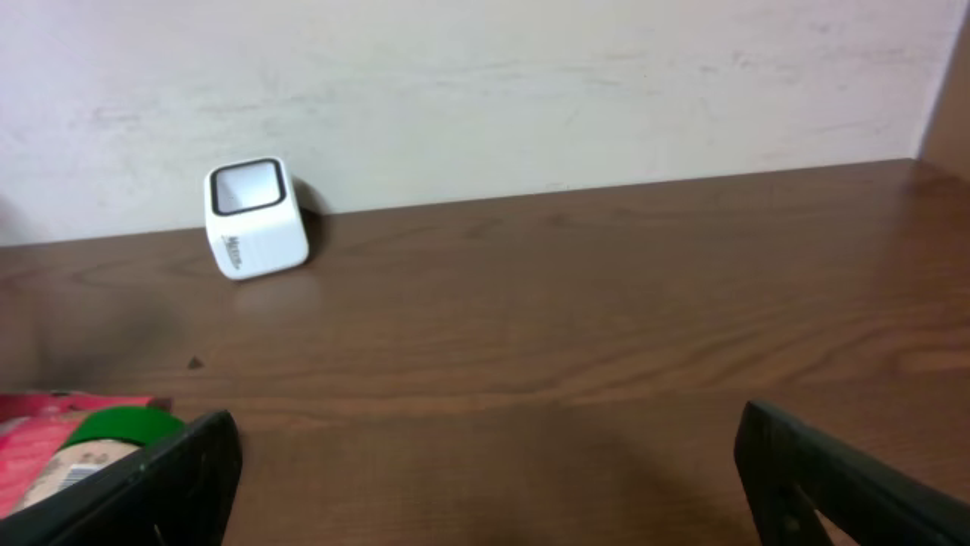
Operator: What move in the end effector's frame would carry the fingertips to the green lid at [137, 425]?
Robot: left by 0.176 m, down by 0.104 m, forward by 0.121 m
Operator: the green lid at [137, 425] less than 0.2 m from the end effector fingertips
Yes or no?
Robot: no
